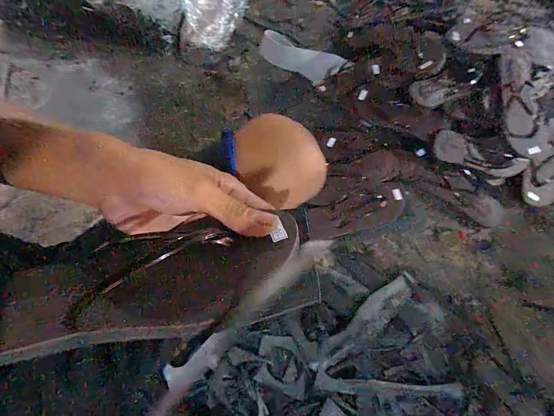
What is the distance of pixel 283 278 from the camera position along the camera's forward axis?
2.070ft

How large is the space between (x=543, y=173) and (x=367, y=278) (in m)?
0.478

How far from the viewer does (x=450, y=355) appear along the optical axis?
23.12 inches

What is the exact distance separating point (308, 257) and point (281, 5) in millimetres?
858

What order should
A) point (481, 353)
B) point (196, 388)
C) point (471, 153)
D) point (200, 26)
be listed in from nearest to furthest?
point (196, 388), point (481, 353), point (471, 153), point (200, 26)

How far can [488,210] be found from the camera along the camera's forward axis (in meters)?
0.721

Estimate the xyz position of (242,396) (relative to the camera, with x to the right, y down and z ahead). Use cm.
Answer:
(-5.8, 32.1, 54.5)

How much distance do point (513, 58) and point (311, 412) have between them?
2.745ft

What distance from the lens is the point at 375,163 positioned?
70.2cm

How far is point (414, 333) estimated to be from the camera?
0.607m

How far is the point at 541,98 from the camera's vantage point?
2.359 feet

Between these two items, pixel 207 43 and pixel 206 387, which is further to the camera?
pixel 207 43

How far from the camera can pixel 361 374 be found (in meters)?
0.574

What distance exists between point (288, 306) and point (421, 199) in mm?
373

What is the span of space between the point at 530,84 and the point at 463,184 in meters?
0.259

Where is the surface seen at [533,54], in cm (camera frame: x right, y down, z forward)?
(57.7, -34.6, 72.0)

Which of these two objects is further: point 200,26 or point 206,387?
point 200,26

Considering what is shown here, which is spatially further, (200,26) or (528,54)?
(200,26)

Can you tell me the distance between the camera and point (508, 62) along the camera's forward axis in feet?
2.299

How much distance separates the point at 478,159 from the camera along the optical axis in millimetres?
715

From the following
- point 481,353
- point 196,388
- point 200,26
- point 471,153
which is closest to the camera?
point 196,388

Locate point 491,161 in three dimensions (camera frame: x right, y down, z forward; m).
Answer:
(0.476, -0.103, 0.710)

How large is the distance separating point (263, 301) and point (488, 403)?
0.423 m
